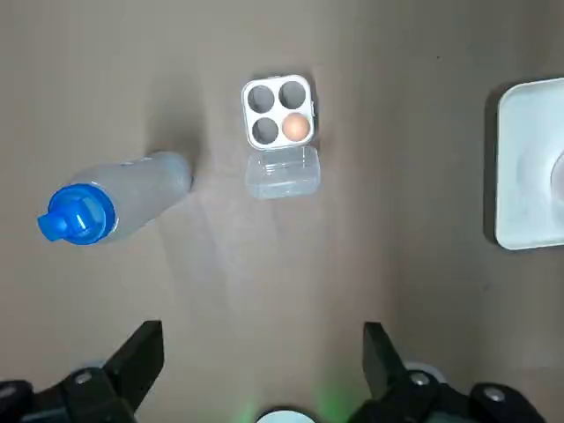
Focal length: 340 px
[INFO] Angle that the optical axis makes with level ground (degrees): 76
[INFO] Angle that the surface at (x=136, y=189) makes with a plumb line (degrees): 4
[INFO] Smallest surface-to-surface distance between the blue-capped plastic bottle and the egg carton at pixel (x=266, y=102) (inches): 4.2
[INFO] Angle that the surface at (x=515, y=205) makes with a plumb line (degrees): 89
